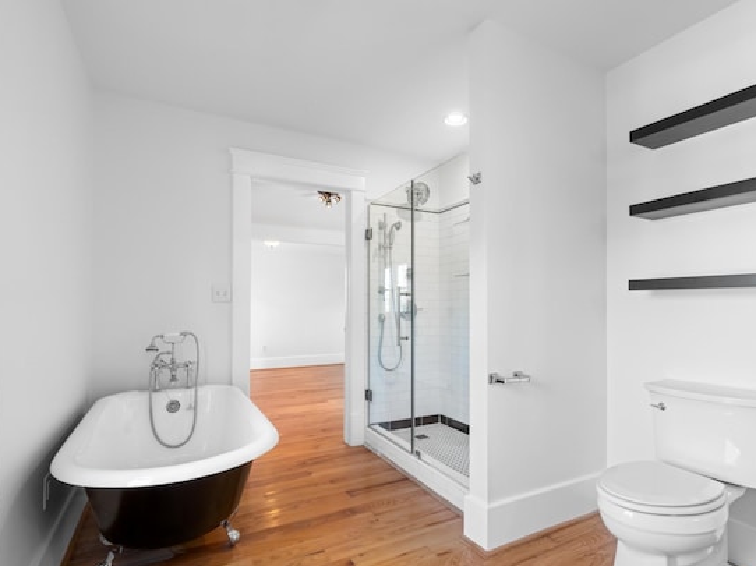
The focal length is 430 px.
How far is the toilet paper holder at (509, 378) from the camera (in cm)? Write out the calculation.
Opposite edges: (487, 379), (530, 376)
Real size ~ 20.4 cm
Size in the image = sqrt((530 - 487)**2 + (379 - 376)**2) = 43 px
Depth = focal length * real size / size in the image = 430 * 20.4 / 43 = 204.0 cm
